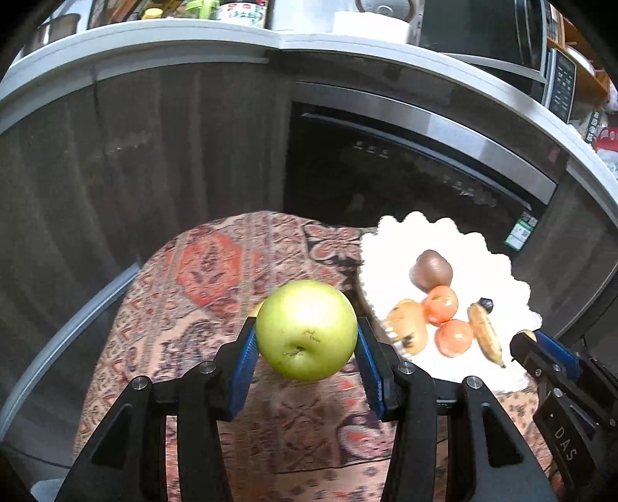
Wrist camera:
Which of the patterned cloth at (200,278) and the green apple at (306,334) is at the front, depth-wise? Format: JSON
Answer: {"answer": "green apple"}
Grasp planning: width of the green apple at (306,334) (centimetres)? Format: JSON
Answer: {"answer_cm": 4.4}
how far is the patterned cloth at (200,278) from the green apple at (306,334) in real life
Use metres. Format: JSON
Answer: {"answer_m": 0.237}
